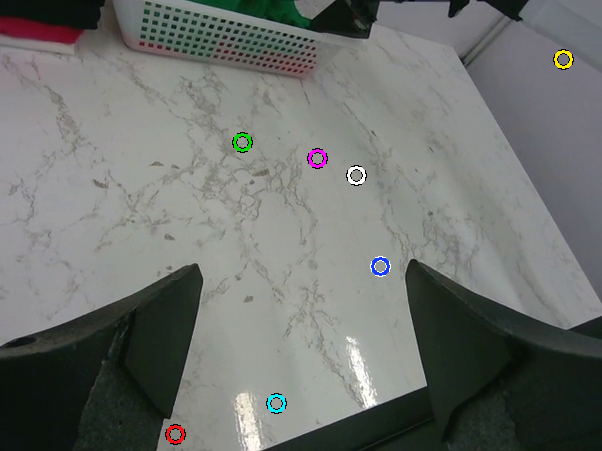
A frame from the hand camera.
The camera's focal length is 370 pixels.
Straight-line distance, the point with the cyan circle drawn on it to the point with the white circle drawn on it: 333 millimetres.
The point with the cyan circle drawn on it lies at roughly 352 millimetres from the camera.
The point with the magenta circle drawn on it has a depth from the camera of 530 millimetres.
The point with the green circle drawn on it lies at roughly 482 millimetres from the camera.
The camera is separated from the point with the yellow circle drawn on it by 792 millimetres.
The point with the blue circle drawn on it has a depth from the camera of 489 millimetres.
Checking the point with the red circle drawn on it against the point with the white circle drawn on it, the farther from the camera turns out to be the point with the white circle drawn on it.
